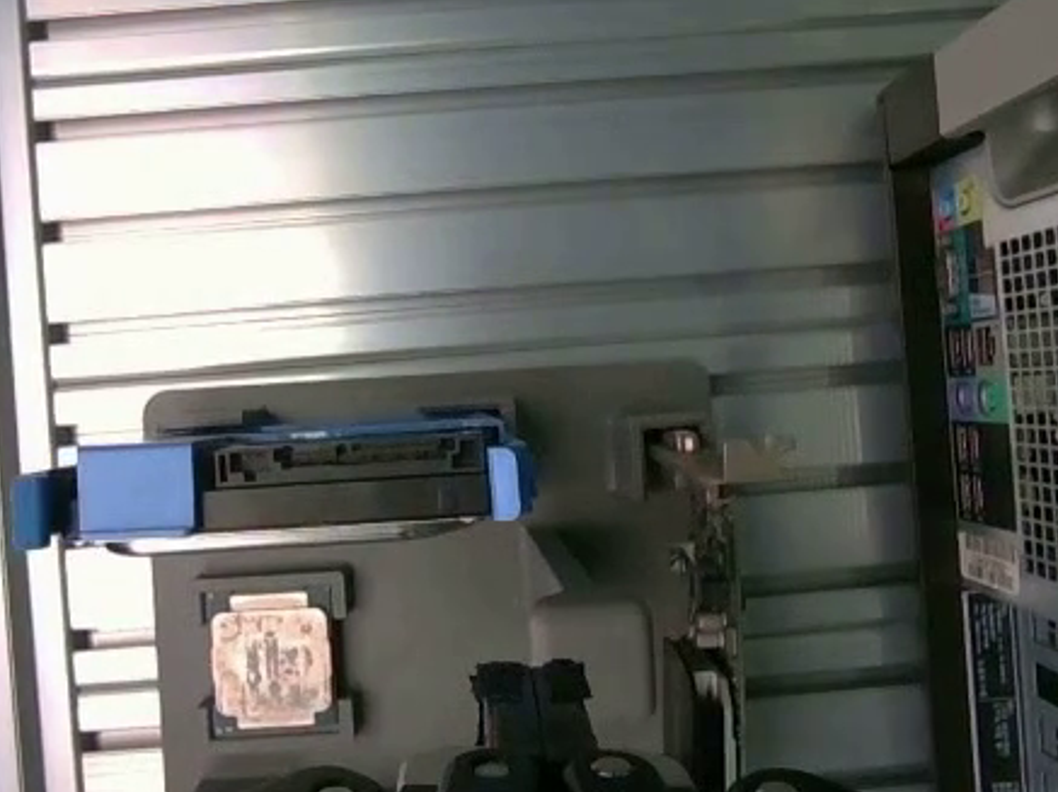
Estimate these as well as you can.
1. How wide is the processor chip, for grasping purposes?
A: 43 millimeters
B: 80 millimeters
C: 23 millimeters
A
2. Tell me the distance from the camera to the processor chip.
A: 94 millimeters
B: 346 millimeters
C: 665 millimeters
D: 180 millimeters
B
